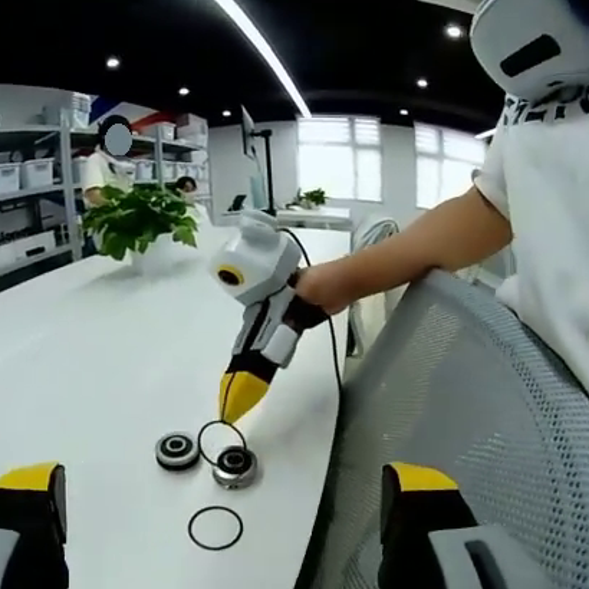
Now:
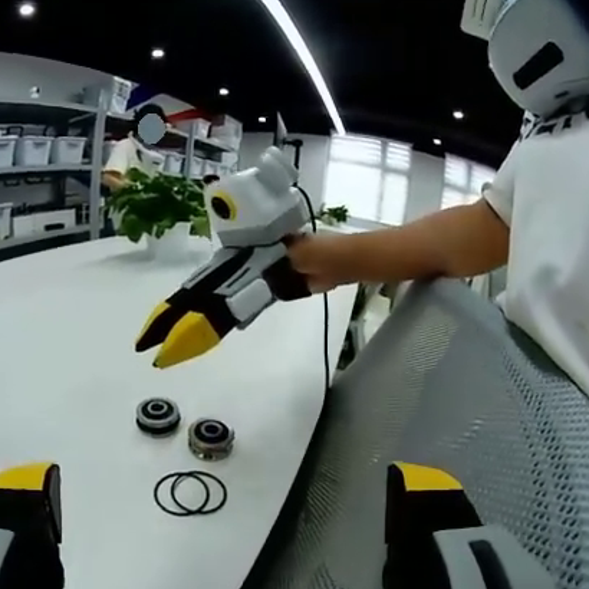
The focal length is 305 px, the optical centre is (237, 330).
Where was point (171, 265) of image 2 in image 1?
[160, 278]
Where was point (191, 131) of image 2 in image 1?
[157, 135]
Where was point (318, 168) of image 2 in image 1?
[289, 155]
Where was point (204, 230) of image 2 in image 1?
[187, 238]
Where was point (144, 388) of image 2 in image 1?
[156, 423]
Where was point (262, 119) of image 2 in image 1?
[226, 113]
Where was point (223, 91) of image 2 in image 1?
[183, 90]
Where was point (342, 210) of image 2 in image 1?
[319, 193]
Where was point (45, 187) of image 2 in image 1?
[20, 213]
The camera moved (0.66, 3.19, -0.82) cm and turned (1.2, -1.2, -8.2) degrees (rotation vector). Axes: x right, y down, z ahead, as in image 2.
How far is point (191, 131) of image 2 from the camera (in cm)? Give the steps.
In image 1: (157, 135)
Lens distortion: too large to triangulate
Estimated depth ≈ 319.5 cm
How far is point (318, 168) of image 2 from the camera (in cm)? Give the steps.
In image 1: (289, 155)
Lens distortion: too large to triangulate
Estimated depth ≈ 503.1 cm
